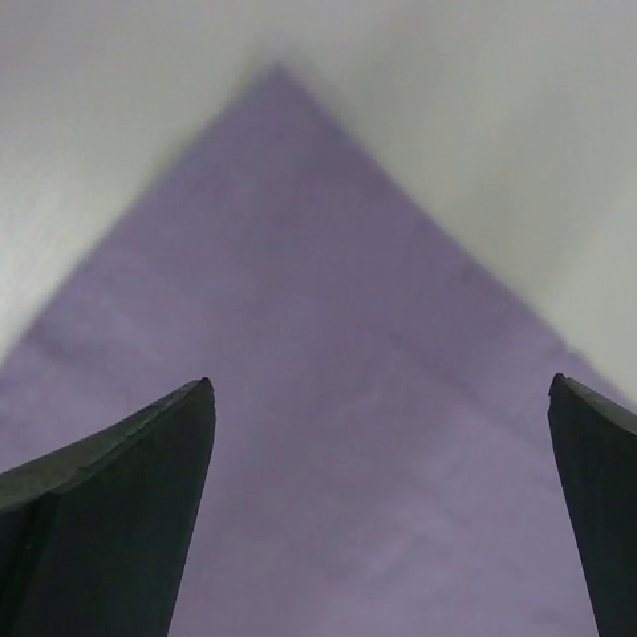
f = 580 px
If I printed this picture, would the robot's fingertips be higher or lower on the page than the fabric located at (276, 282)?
Lower.
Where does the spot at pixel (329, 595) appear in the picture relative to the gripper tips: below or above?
Below.
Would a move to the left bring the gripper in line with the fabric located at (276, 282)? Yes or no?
Yes.
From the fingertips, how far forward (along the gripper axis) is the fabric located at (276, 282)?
7.9 centimetres.
